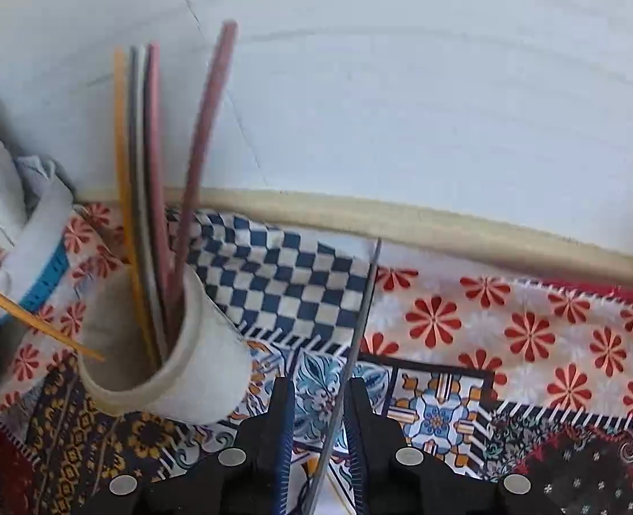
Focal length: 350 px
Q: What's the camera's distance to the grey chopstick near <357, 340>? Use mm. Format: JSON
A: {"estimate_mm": 238}
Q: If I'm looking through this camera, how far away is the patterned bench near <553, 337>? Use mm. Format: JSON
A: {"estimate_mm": 208}
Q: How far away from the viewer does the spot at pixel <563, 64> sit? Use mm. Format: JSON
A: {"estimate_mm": 118}
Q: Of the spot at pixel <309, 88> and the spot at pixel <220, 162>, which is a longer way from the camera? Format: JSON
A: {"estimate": "spot at pixel <220, 162>"}
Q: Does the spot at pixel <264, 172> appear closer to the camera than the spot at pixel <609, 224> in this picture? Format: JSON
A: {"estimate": false}
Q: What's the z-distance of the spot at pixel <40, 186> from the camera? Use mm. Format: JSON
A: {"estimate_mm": 282}
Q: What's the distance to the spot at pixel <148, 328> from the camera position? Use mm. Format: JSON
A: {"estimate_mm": 199}
